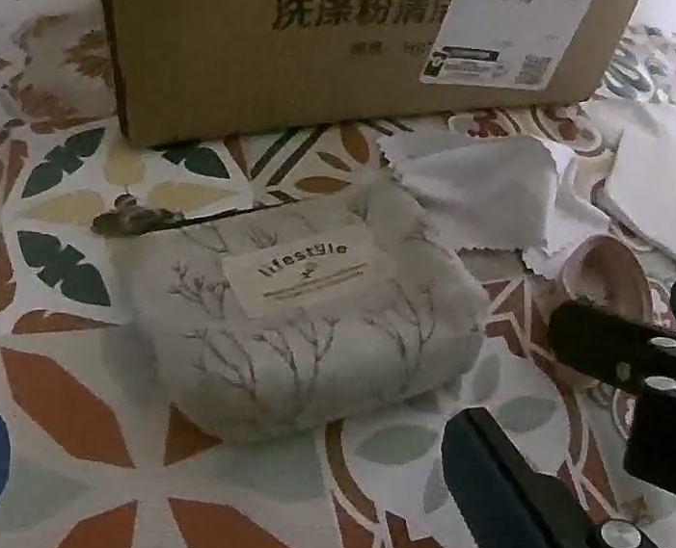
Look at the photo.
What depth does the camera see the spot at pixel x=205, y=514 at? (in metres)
0.143 metres
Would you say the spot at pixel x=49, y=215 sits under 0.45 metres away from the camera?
yep
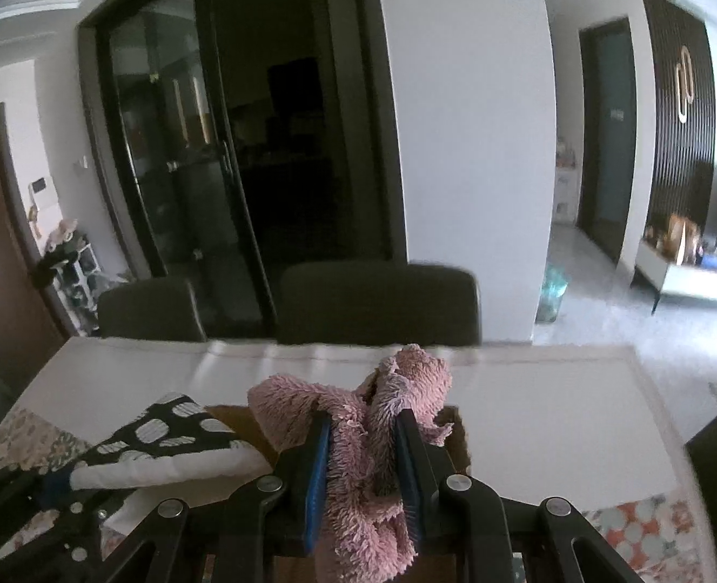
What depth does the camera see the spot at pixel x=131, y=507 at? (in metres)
0.099 metres
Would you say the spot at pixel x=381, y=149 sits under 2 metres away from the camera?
yep
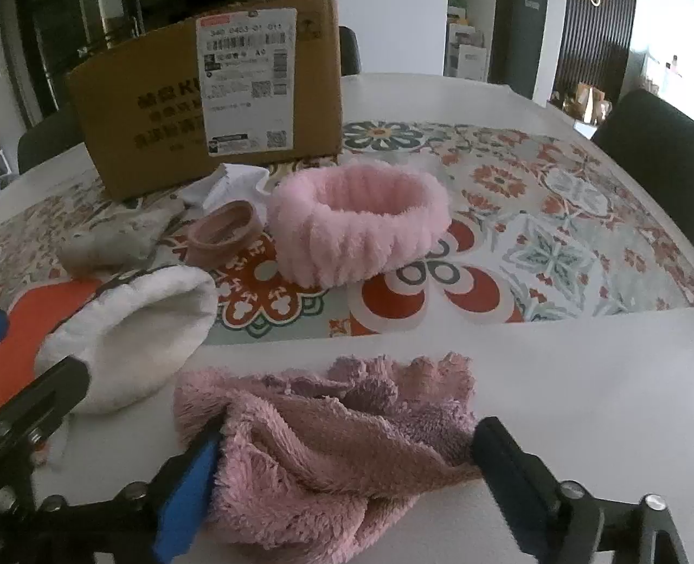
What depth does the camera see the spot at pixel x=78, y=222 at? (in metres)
0.270 metres
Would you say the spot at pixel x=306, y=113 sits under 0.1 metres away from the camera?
nope
